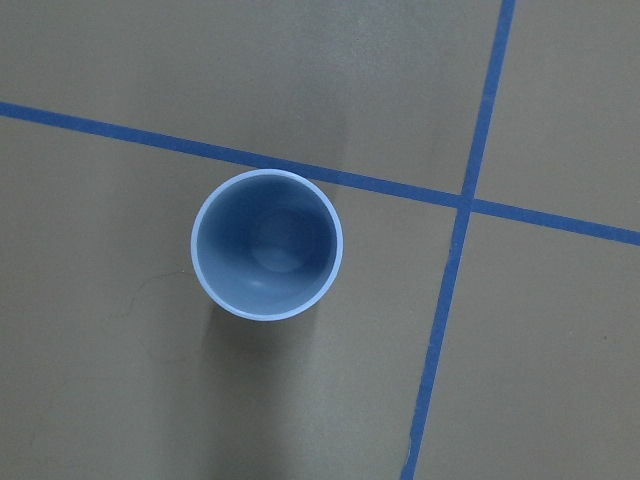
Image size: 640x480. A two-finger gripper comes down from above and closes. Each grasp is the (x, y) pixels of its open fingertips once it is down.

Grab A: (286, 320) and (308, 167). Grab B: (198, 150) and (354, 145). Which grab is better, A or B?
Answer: A

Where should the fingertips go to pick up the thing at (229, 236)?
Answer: [[231, 174], [312, 308]]

